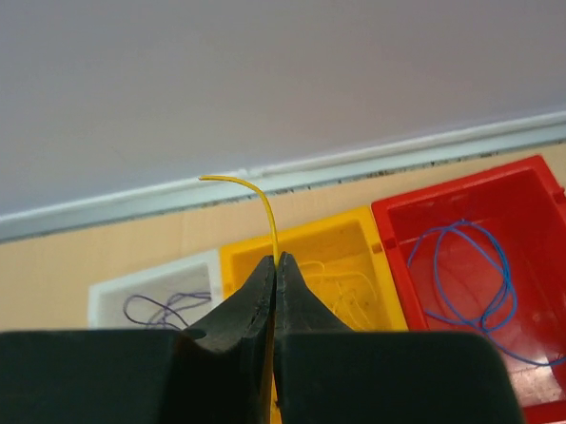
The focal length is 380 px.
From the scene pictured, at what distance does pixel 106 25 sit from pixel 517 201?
30.9 cm

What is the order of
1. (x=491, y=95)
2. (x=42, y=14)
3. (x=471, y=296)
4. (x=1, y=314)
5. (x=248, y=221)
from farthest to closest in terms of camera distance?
1. (x=1, y=314)
2. (x=248, y=221)
3. (x=491, y=95)
4. (x=471, y=296)
5. (x=42, y=14)

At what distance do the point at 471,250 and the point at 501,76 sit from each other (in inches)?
5.58

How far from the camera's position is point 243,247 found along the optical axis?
283 mm

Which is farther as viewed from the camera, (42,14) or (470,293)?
(470,293)

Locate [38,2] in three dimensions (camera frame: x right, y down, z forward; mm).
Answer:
(-147, -126, 228)

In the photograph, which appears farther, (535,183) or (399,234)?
(399,234)

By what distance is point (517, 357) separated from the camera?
266 mm

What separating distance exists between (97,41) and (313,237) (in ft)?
0.66

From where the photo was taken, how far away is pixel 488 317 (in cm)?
28.1

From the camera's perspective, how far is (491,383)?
0.03m

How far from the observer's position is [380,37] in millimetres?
258

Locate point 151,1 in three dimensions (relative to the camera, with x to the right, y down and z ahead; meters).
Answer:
(-0.080, -0.128, 0.229)

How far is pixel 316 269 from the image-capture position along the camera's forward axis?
32.7 centimetres

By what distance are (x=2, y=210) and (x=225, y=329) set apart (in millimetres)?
531

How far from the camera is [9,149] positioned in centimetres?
36.3

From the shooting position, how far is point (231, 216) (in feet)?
1.29

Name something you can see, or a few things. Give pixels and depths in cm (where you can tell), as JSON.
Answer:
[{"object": "yellow bin", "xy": [361, 234], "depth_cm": 28.2}, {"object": "yellow wire", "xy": [268, 207]}]
